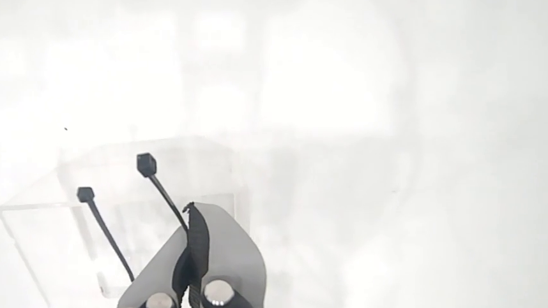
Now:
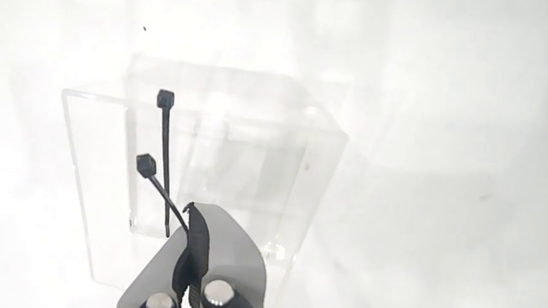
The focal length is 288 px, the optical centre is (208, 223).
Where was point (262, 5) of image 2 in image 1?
[155, 89]
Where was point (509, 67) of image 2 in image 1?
[364, 90]
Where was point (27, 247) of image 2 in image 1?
out of view
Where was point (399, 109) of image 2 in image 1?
[296, 139]
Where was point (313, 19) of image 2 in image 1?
[201, 90]
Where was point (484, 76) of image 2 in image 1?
[349, 101]
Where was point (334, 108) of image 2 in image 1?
[244, 150]
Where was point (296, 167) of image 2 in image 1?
[231, 204]
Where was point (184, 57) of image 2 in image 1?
[104, 141]
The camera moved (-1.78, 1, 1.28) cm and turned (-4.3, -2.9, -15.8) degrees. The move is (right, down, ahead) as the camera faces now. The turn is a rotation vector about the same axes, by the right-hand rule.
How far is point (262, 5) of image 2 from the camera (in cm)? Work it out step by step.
Same point in image 1: (155, 89)
Lens distortion: small
With the camera's turn undone = (155, 89) rotated by (4.3, 2.9, 15.8) degrees = (211, 55)
Shift in x = 211 − 262 = -51 px
Pixels from centre = 211 − 208 = 3 px
Depth = (focal length × move right − pixels from centre × move ahead) ÷ shift = (288 × (-1.78) − 3 × 1.28) ÷ (-51) = (-512.64 − 3.84) ÷ (-51) = -516.48 ÷ (-51) = 10.1 cm
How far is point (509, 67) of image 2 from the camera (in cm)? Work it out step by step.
Same point in image 1: (364, 90)
Lens distortion: small
With the camera's turn undone = (364, 90) rotated by (4.3, 2.9, 15.8) degrees = (425, 112)
Shift in x = 425 − 509 = -84 px
Pixels from centre = 425 − 208 = 217 px
Depth = (focal length × move right − pixels from centre × move ahead) ÷ shift = (288 × (-1.78) − 217 × 1.28) ÷ (-84) = (-512.64 − 277.76) ÷ (-84) = -790.4 ÷ (-84) = 9.4 cm
